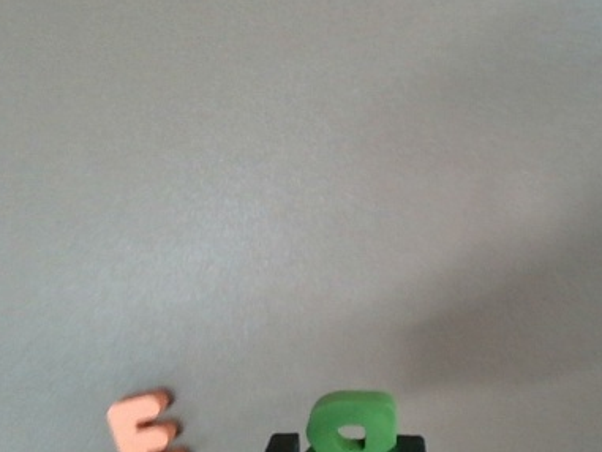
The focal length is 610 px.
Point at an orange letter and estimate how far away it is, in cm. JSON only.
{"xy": [142, 440], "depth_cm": 22.0}
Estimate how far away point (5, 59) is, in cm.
21.0
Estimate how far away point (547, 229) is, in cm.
20.4
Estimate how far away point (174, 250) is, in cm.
21.5
